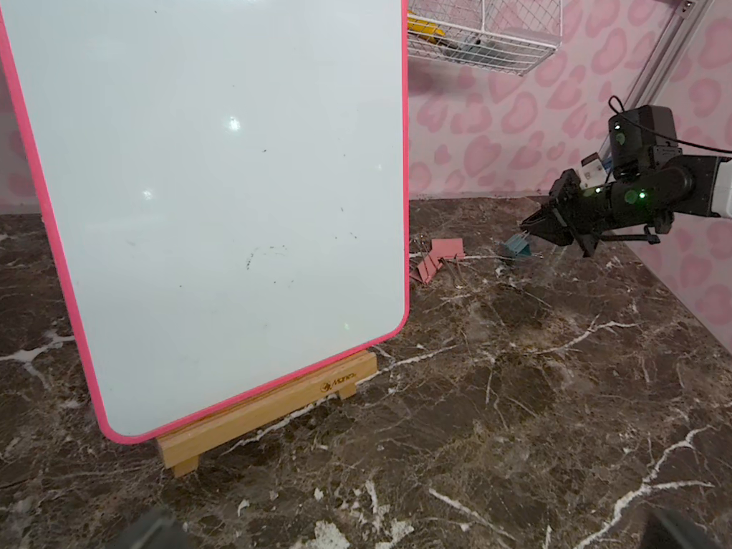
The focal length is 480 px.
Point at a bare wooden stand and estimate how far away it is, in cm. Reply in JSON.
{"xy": [254, 413], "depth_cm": 38.7}
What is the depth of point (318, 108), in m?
0.379
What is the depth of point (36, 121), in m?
0.272
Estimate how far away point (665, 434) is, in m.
0.561
